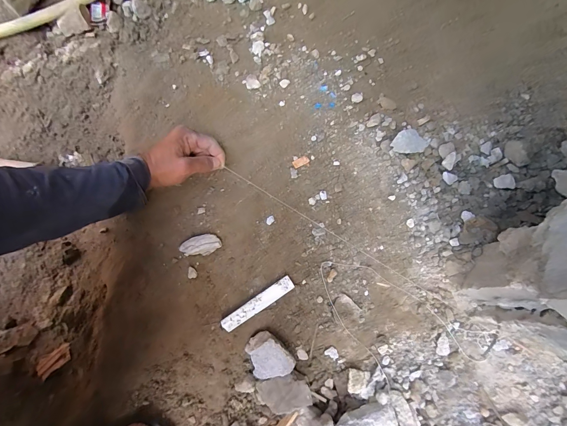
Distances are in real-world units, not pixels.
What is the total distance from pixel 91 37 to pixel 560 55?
2.952ft

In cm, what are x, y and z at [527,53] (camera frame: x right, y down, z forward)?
(44.6, -29.1, 55.7)

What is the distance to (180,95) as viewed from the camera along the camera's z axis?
1.847 ft

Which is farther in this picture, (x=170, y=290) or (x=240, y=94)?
(x=240, y=94)

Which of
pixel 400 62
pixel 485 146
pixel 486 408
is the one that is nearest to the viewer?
pixel 486 408

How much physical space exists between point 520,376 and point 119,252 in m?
0.617

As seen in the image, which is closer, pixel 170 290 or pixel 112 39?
pixel 170 290

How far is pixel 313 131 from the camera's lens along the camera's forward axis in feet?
1.714

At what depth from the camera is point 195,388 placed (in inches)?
16.81

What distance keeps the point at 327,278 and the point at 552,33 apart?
24.44 inches

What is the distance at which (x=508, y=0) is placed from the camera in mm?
591

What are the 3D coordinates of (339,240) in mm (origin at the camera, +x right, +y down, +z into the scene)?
(86, 41, 468)

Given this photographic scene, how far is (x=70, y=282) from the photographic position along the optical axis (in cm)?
49.7

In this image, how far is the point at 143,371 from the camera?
0.425 metres

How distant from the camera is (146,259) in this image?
46.9cm

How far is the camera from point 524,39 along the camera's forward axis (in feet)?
1.857

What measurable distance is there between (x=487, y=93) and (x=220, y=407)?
0.673 m

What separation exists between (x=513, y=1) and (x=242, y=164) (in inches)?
24.12

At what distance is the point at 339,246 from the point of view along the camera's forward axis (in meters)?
0.465

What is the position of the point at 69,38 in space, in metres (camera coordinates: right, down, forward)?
(-0.451, -0.367, 0.641)

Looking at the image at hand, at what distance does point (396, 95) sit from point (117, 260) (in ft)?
1.786

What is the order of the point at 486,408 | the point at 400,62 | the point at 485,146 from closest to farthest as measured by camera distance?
1. the point at 486,408
2. the point at 485,146
3. the point at 400,62
